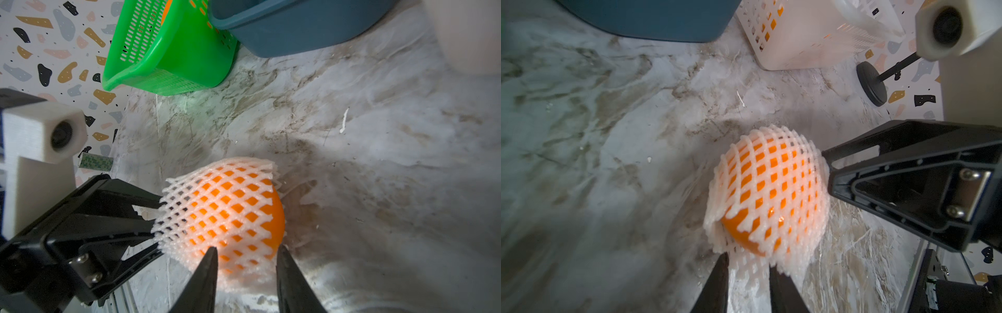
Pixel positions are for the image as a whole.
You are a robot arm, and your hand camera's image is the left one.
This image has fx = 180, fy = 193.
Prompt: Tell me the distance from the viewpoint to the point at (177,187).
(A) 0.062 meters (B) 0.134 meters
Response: (B)

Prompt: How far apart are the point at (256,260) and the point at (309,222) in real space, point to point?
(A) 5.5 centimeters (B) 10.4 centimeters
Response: (A)

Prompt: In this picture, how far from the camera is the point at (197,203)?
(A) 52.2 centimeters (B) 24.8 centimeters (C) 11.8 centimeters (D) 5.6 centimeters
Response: (C)

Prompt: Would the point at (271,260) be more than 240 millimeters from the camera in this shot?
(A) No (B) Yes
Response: (A)

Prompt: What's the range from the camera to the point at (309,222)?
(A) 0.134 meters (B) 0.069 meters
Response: (A)

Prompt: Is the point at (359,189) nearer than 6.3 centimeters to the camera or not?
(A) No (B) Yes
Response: (A)

